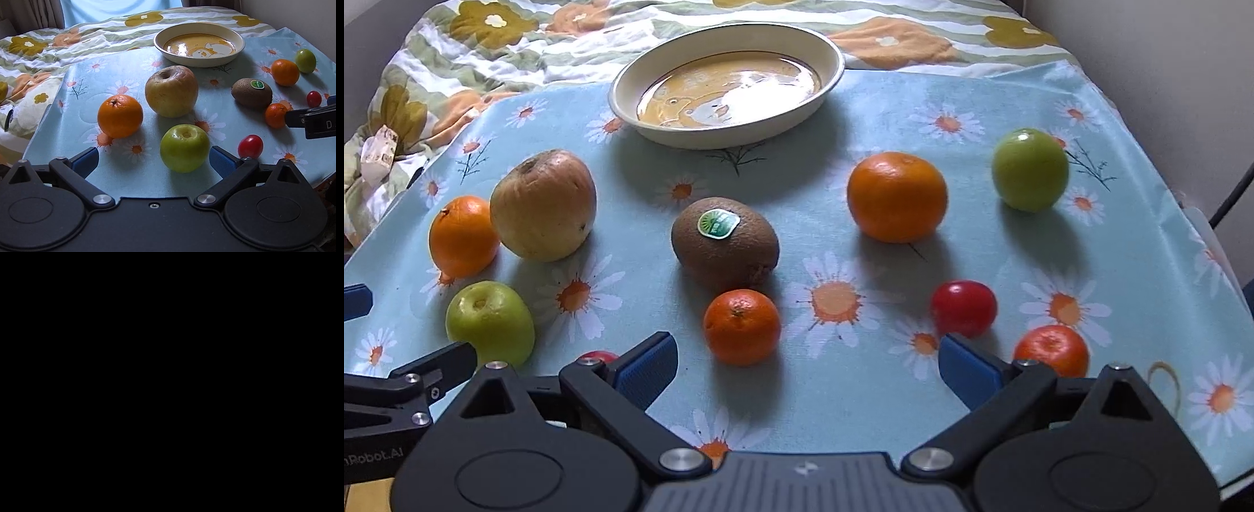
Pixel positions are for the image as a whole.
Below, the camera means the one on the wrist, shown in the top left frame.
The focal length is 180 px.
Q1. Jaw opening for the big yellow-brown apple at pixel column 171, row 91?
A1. 2.7 inches

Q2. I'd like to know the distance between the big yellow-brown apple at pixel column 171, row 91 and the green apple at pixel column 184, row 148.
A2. 2.9 inches

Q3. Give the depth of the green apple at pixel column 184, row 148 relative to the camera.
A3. 6.4 inches

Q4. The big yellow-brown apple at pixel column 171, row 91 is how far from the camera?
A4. 8.2 inches

